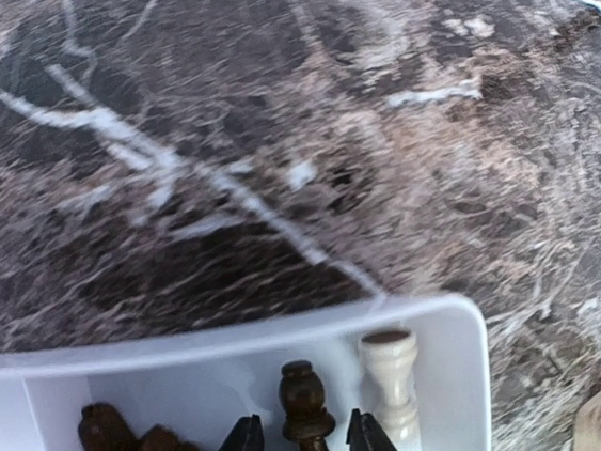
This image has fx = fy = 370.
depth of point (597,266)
Measured from the camera, point (597,266) is 127 mm away.
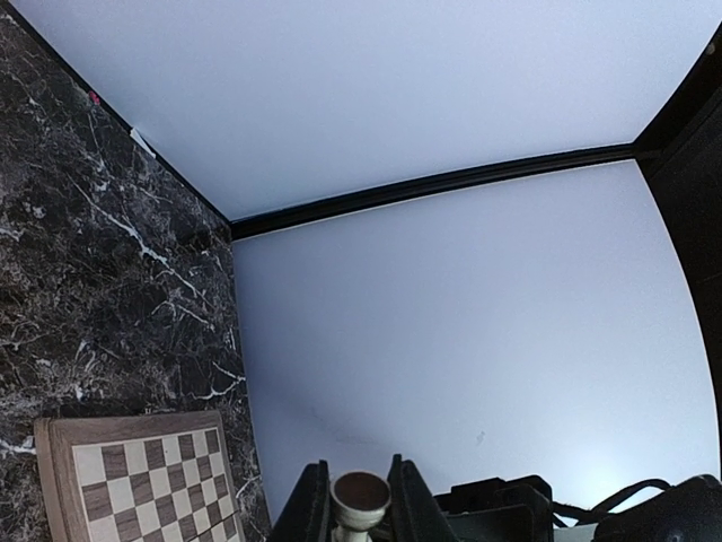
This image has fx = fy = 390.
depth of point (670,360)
Measured from the camera, point (670,360) is 610 mm away.
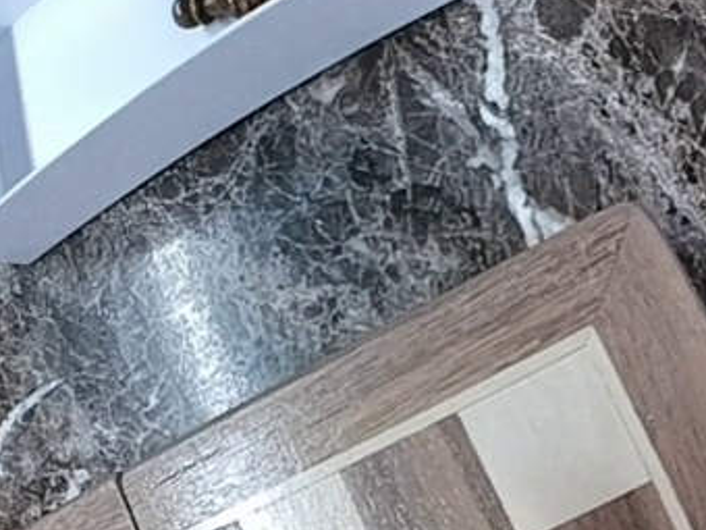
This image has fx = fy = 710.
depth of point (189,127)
Measured from the camera, point (189,127) is 196 mm away.
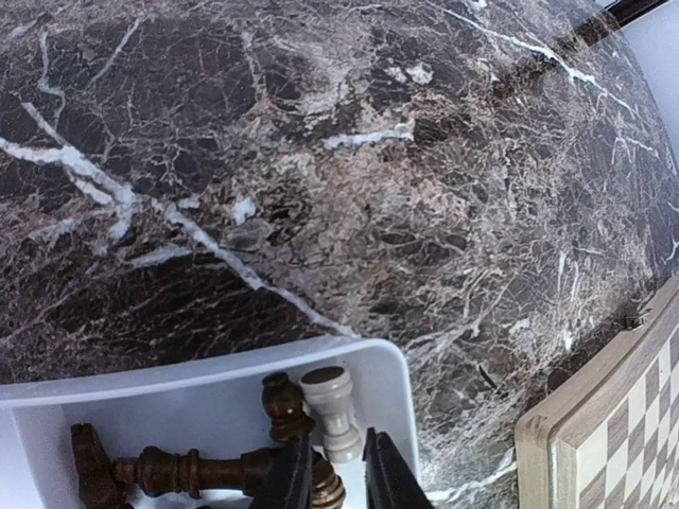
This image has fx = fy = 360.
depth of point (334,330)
Measured from the camera, point (334,330) is 126 mm away.
